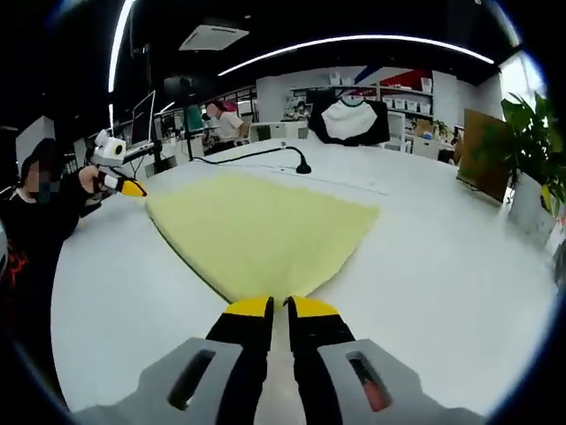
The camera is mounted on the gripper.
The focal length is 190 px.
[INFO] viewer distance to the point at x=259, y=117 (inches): 241
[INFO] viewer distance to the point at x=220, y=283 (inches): 6
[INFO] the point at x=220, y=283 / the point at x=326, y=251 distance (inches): 4
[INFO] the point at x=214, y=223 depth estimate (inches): 10
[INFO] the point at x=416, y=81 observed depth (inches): 111
